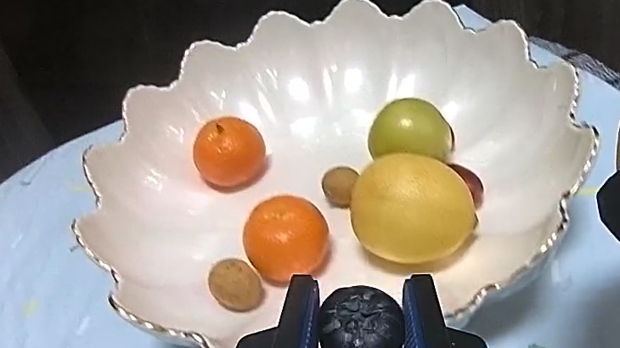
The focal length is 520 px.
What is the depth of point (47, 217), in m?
0.346
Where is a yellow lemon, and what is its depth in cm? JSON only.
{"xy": [410, 207], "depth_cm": 24.2}
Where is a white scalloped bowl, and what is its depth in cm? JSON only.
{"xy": [316, 84], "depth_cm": 38.3}
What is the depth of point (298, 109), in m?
0.378
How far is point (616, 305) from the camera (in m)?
0.234
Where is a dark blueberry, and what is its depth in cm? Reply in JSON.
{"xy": [358, 317], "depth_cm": 11.6}
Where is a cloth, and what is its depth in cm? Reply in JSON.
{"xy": [14, 337], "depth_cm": 26.2}
